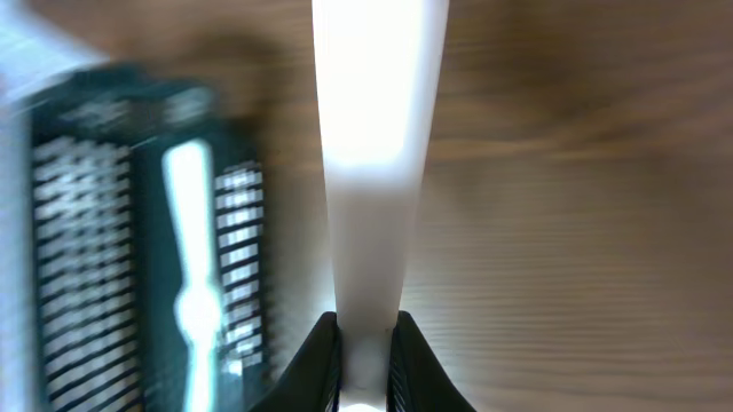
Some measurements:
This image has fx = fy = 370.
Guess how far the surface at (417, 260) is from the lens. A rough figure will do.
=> Approximately 27 centimetres
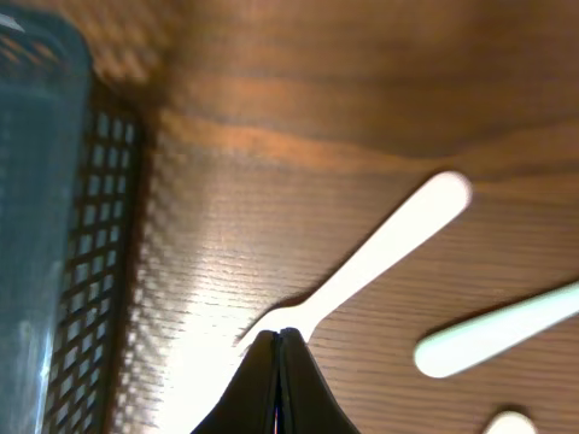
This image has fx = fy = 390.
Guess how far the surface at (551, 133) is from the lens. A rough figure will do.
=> Approximately 20 centimetres
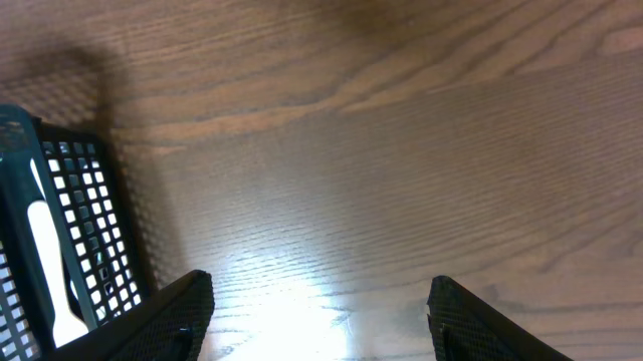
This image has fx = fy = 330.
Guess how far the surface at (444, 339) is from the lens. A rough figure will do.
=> Approximately 9 centimetres
